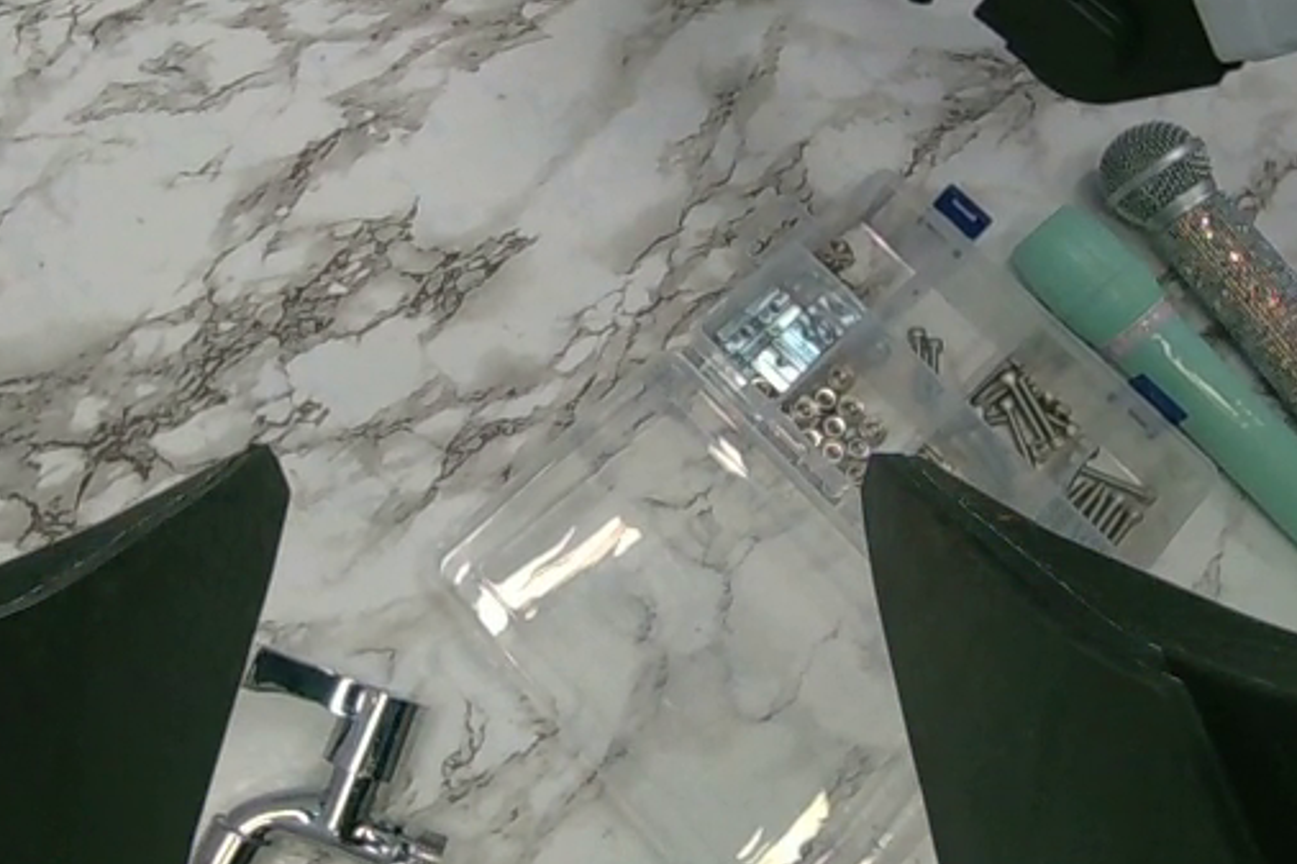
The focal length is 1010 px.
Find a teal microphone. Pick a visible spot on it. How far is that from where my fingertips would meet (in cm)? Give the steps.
Where the fingertips would meet: at (578, 482), depth ≈ 14.9 cm
Teal microphone: at (1072, 265), depth ≈ 46.0 cm
Forward = object depth - fingertip depth = 46.0 - 14.9 = 31.1 cm
Right of the fingertips ≈ 21.4 cm
Down from the fingertips ≈ -6.0 cm
Straight-line distance = sqrt(forward^2 + right^2 + down^2) = sqrt(31.1^2 + 21.4^2 + (-6.0)^2) = 38.2 cm
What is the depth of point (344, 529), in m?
0.402
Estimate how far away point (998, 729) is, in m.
0.099
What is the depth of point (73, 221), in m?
0.439
